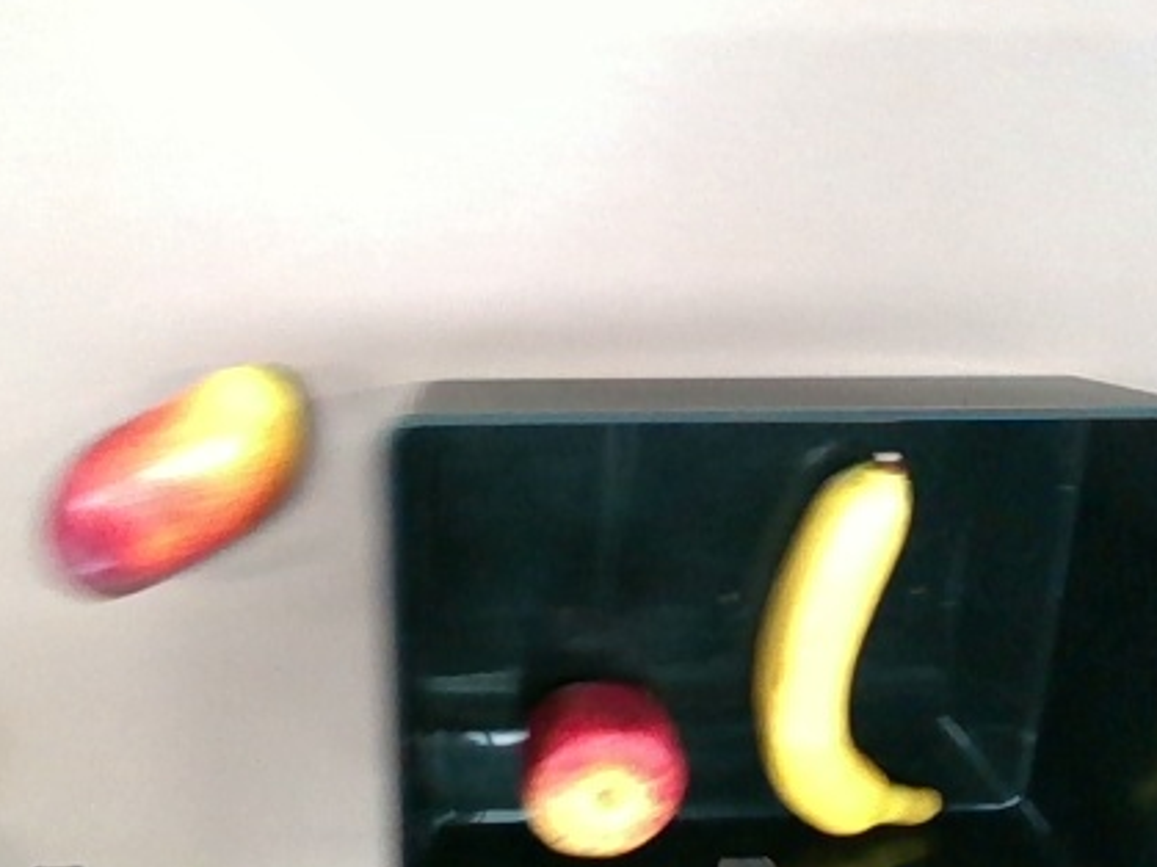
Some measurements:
**Question:** To stack the banana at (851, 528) on top of the apple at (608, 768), which way across the picture must the banana be moved, right or left?
**Answer:** Left.

**Question:** Which side of the banana do I nudge, right or left, so it ends up farther from the middle of the image?
**Answer:** Left.

**Question:** Scanning upward from the bottom edge of the image, which of the apple or the banana do you hit first?
**Answer:** The apple.

**Question:** With image rows numbered from the top starting at zero, is the row number of the apple smaller than that of the banana?
**Answer:** No.

